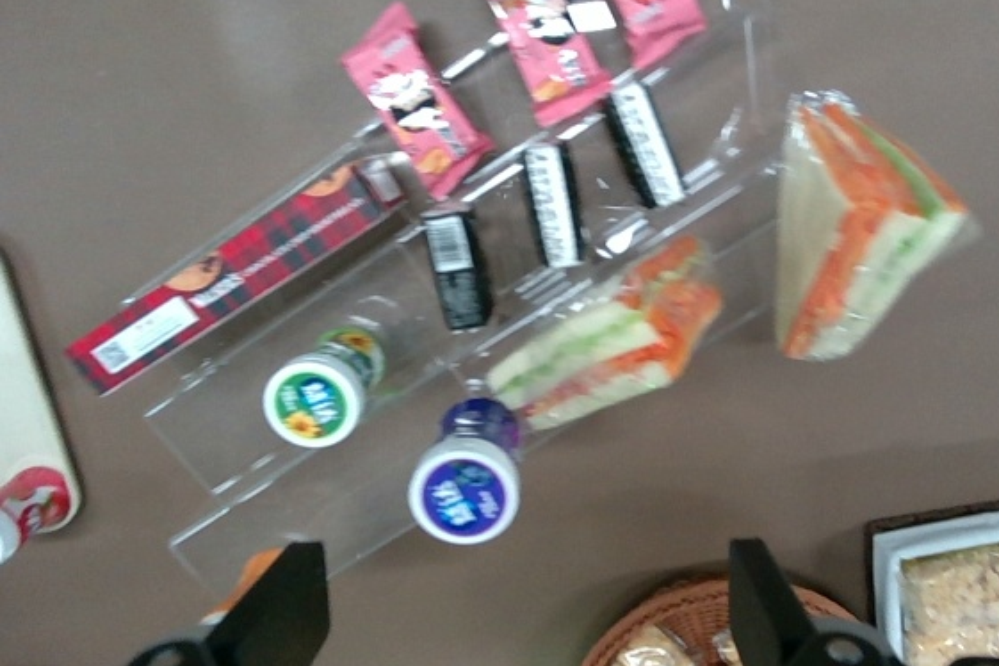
With respect to the fingers, the purple-capped bottle is located on the left.
